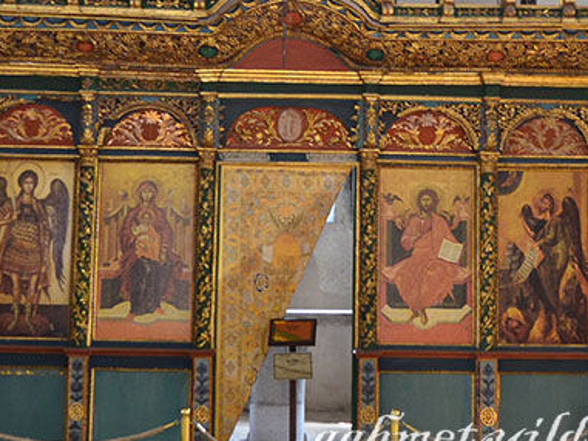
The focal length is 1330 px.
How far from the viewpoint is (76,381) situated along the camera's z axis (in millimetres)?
10939

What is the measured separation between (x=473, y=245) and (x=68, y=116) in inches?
140

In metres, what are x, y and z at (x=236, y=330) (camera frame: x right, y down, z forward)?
(-0.47, 0.91, 11.04)

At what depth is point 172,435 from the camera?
11.1m

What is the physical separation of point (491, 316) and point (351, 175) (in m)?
1.72

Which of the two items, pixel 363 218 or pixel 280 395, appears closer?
pixel 363 218

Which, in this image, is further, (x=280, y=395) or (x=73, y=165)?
(x=280, y=395)

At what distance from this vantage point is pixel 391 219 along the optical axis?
1109cm

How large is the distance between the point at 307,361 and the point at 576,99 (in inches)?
124

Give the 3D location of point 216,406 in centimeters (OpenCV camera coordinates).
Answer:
(-63, 152, 1098)

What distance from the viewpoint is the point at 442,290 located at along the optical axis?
1103 cm

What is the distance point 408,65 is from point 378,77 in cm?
27

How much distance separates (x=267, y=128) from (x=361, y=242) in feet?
4.12

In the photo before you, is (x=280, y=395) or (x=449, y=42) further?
(x=280, y=395)

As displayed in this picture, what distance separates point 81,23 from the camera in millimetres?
10593

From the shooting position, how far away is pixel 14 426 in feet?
36.3

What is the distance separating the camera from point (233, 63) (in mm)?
11044

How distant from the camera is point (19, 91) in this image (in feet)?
36.5

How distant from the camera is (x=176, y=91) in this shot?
11.1m

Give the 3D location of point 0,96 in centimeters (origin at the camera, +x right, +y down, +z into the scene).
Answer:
(-244, -104, 1112)

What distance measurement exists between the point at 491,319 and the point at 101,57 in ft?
12.7
